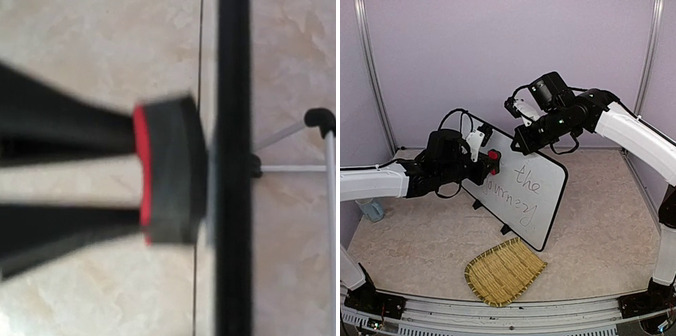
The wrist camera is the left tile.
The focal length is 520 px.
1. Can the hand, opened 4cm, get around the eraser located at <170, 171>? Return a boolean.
True
